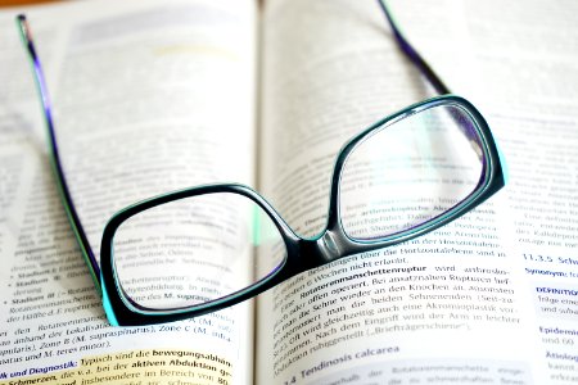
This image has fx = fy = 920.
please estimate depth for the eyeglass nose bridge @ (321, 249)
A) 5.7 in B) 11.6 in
B
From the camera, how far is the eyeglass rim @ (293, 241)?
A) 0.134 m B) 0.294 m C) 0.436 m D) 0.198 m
B
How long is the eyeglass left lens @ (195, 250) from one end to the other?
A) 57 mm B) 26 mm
A
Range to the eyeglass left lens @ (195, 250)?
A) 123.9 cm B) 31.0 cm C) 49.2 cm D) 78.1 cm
B
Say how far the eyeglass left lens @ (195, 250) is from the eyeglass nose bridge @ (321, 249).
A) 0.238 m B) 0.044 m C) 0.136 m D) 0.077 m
B
